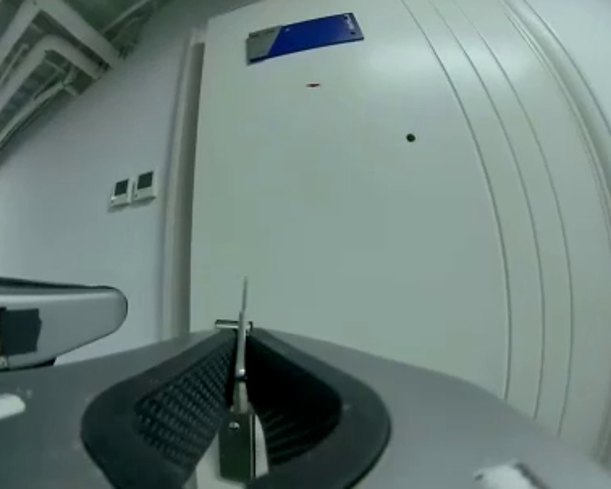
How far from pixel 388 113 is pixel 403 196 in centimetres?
16.0

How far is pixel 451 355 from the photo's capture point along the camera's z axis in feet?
1.192

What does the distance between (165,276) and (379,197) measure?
1.535ft

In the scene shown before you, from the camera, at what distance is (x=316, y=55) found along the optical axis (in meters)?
0.448

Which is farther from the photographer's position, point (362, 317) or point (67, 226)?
point (67, 226)

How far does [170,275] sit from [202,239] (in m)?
0.147

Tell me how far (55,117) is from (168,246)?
1.313m

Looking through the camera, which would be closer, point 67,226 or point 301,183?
point 301,183

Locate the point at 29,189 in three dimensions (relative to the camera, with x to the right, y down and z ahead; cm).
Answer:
(-142.9, -24.7, 74.6)

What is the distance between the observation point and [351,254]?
40.0 cm

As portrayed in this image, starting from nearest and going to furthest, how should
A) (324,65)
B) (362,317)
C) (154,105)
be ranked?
(362,317) → (324,65) → (154,105)

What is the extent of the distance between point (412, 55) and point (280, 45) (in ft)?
0.979

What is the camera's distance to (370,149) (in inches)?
16.34

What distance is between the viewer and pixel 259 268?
1.353ft

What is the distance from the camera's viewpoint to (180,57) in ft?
1.982

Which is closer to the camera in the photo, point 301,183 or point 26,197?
point 301,183

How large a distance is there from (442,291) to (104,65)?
4.963ft

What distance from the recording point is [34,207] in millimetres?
710

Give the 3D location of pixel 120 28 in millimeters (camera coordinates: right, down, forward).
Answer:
(-815, -1016, 648)

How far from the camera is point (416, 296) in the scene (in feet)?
1.253

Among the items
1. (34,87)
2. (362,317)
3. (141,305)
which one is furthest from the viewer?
(34,87)

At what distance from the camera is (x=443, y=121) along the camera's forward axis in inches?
15.94

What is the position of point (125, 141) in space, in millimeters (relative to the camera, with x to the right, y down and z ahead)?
(-578, -333, 603)
